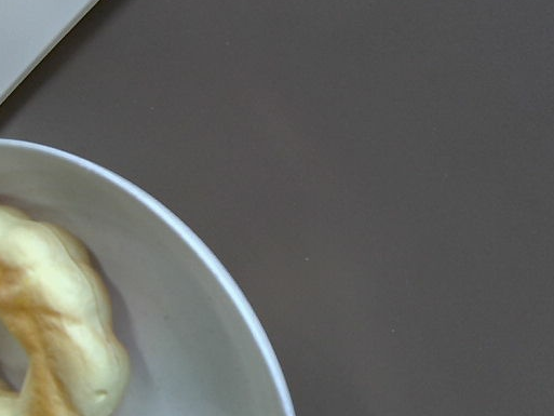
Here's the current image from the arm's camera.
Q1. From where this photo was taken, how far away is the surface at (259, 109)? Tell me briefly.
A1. Depth: 31.4 centimeters.

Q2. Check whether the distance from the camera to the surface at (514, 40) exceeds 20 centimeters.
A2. yes

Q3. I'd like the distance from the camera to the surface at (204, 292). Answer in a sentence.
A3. That's 17.0 centimeters.

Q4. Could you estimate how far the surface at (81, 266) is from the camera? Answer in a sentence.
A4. It's roughly 18.8 centimeters from the lens.

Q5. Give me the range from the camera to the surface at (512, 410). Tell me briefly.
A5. 28.8 centimeters, roughly.

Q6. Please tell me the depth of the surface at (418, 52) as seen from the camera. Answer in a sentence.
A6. That's 27.8 centimeters.

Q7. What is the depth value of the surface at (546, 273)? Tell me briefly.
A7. Roughly 27.3 centimeters.

